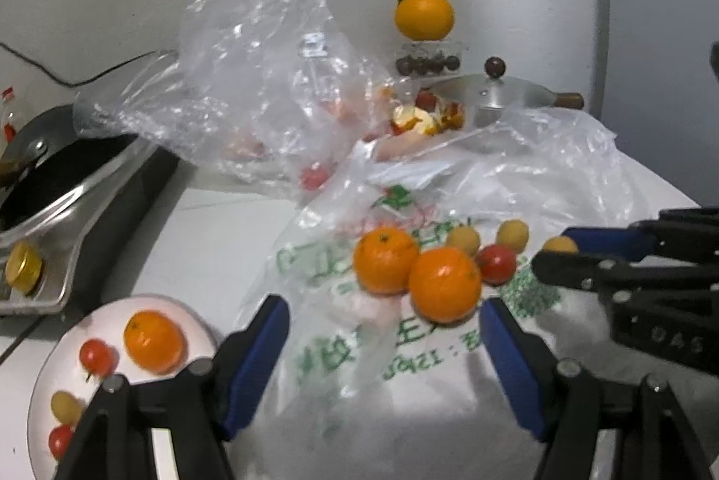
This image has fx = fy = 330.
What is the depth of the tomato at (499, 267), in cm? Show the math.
True size ≈ 2.8 cm
Opposite edges: (490, 244), (505, 282)
Size in the image = √((505 − 490)² + (282 − 244)²) = 41 px
Depth = focal length × true size ÷ size in the image = 330 × 2.8 ÷ 41 = 22.5 cm
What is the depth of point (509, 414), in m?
0.138
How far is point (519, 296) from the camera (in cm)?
20.5
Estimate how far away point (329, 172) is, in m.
0.324
